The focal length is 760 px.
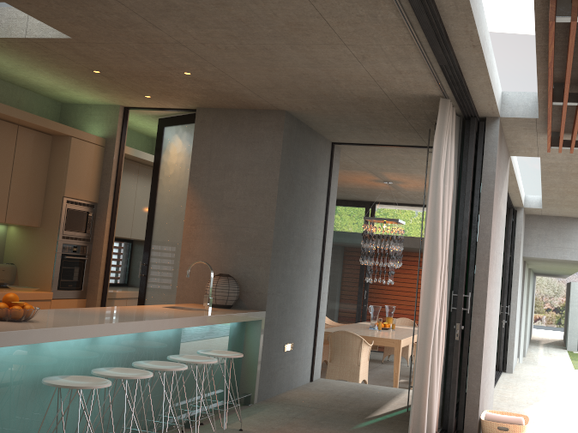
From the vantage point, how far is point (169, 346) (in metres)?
6.12

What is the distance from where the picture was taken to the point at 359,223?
16.7 meters

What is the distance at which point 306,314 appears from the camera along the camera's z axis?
8917 mm

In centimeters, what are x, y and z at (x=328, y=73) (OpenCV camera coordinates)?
(32, -117, 613)

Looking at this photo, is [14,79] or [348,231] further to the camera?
[348,231]

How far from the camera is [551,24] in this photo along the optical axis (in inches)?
153

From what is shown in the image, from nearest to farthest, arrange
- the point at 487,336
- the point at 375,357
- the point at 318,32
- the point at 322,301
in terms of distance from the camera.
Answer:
the point at 318,32
the point at 487,336
the point at 322,301
the point at 375,357

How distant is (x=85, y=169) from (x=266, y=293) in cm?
233

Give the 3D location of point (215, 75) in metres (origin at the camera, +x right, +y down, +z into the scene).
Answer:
(-0.63, -1.22, 6.58)

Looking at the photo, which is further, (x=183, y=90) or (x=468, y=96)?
(x=183, y=90)

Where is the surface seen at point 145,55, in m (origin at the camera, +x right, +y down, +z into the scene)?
(-1.15, -1.30, 6.18)

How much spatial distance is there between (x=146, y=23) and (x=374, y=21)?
5.38 feet

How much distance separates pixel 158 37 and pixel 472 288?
3.63 m

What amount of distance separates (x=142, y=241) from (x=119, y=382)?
5.16 metres

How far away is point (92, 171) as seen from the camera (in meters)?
8.23

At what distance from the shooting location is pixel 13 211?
7.46m

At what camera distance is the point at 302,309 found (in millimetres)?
8745

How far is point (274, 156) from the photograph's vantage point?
25.5 ft

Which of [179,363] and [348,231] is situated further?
[348,231]

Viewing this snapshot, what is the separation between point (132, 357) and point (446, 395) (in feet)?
9.77

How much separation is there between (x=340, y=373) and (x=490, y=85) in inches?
217

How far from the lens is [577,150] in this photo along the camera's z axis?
27.3 feet

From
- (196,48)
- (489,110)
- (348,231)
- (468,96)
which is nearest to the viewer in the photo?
(196,48)
